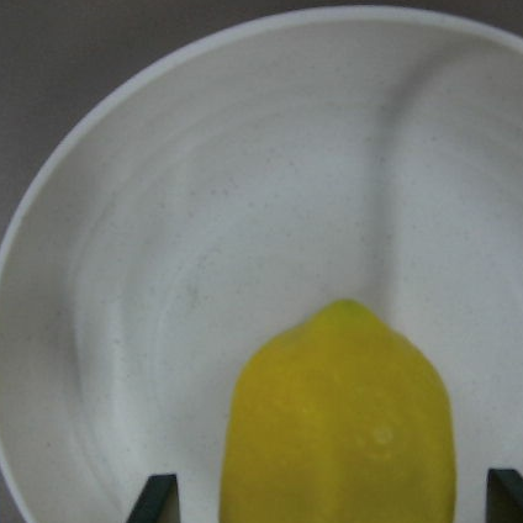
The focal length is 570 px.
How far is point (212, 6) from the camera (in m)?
0.152
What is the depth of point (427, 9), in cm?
14.9
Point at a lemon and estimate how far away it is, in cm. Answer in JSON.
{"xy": [337, 445], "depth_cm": 11.9}
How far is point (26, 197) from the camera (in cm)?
14.0
